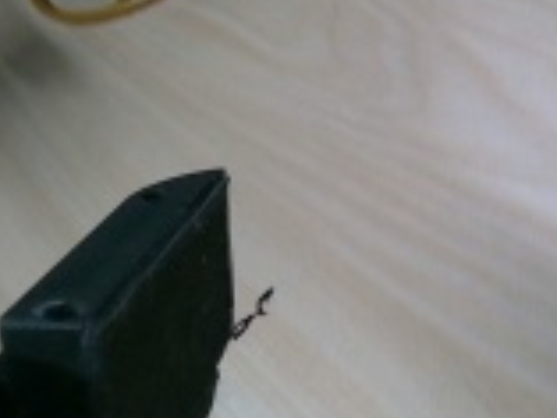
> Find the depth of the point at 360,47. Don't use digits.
ten inches
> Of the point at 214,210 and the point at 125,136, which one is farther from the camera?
the point at 125,136
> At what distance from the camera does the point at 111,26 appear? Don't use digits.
thirteen inches
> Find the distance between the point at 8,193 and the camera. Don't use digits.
thirteen inches
